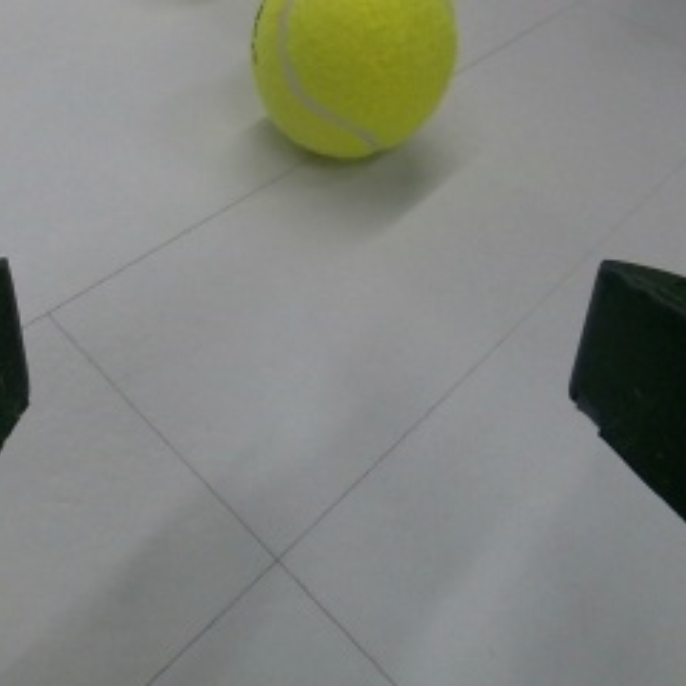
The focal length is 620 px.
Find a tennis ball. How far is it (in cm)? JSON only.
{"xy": [350, 55], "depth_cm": 17.8}
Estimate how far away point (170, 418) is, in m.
0.156
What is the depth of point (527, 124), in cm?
24.4
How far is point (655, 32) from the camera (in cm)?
29.6
